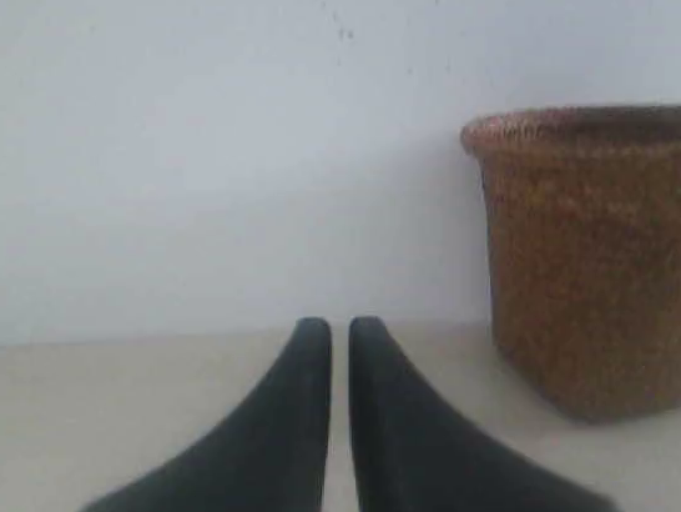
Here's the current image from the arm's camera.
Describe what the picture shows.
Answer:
Two dark gripper fingers point toward a pale surface and a white wall, with a brown, rough-textured container standing on the right.
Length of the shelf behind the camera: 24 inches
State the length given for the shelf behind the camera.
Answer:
24 inches
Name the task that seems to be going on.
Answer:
Possibly approaching a brown container
Distance from camera to the spot at (x=407, y=325) minus distance to the spot at (x=388, y=60): what is it? In millimeters, please. Reply in plain English.
Answer:
Estimated 99 millimetres.
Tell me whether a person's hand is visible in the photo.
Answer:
No, there is no person's hand visible.
Estimate depth: the spot at (x=477, y=110). In millimeters, please. Reply in plain English.
Answer:
Its depth is about 639 millimetres.
what is distance of the spot at (x=14, y=129) to the camera
In millimeters, please. Reply in plain English.
Answer:
It's 622 millimetres away.
